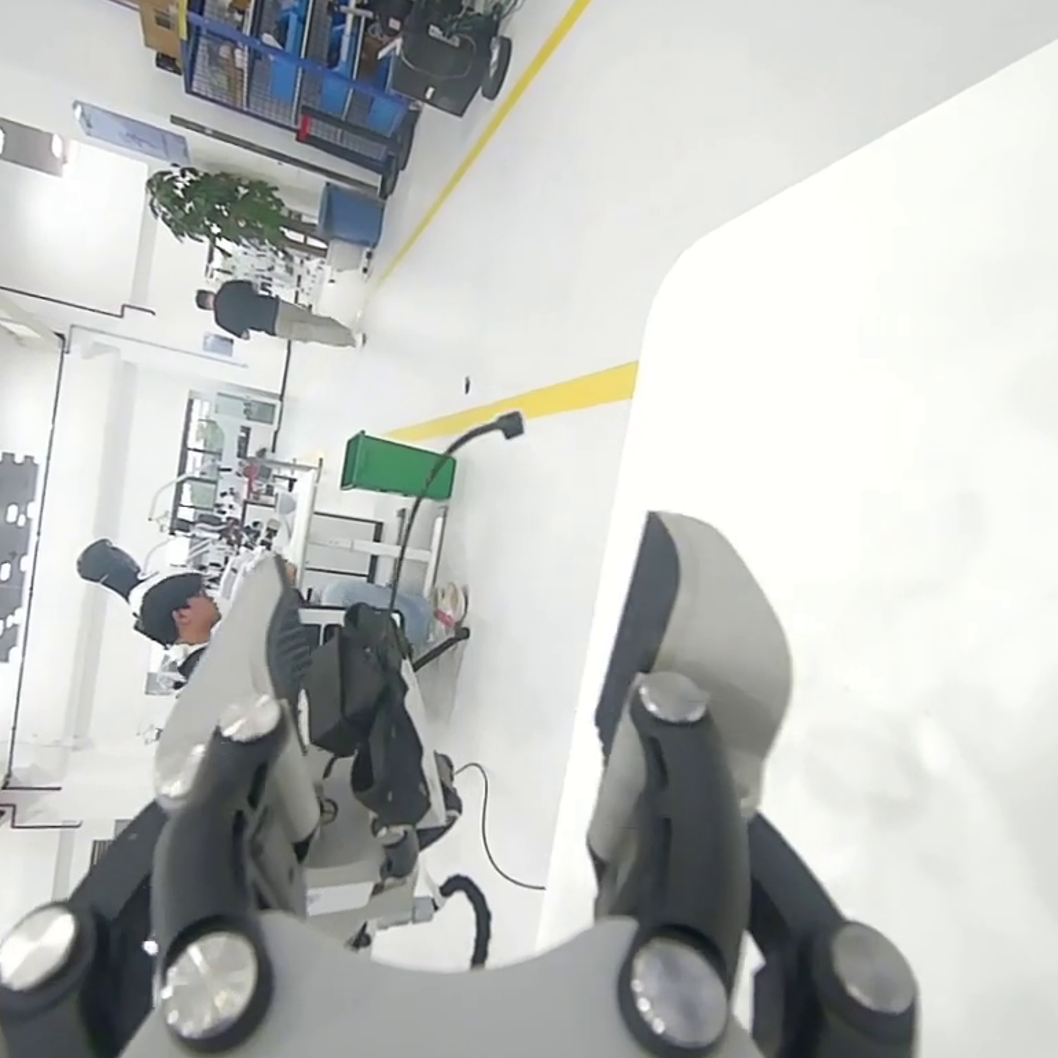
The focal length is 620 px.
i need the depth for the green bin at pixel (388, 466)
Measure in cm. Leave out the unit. 268.7
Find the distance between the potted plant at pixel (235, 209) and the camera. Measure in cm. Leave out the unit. 490.1
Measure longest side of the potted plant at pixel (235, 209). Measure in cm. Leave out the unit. 123.7
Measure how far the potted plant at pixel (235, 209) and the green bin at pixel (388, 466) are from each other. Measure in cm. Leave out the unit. 356.7
